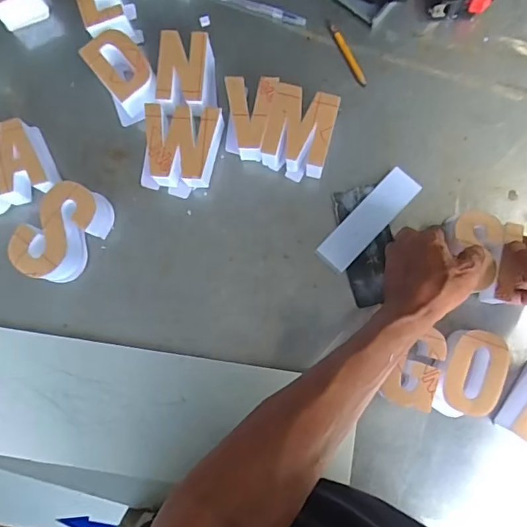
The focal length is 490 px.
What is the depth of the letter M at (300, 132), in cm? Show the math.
Opposite edges: (319, 91), (297, 182)
True size across the line of sight: about 10.6 cm
Size in pixels = sqrt((319 - 297)^2 + (182 - 91)^2) = 94 px
Distance from the camera = focal length * true size / size in pixels = 490 * 10.6 / 94 = 55.3 cm
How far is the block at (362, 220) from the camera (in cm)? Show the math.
Opposite edges: (409, 176), (326, 263)
True size across the line of sight: about 13.6 cm
Size in pixels = sqrt((409 - 326)^2 + (263 - 176)^2) = 120 px
Distance from the camera = focal length * true size / size in pixels = 490 * 13.6 / 120 = 55.5 cm
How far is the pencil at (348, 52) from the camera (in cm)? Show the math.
Opposite edges: (330, 24), (365, 86)
True size across the line of sight: about 8.4 cm
Size in pixels = sqrt((365 - 330)^2 + (86 - 24)^2) = 71 px
Distance from the camera = focal length * true size / size in pixels = 490 * 8.4 / 71 = 58.0 cm
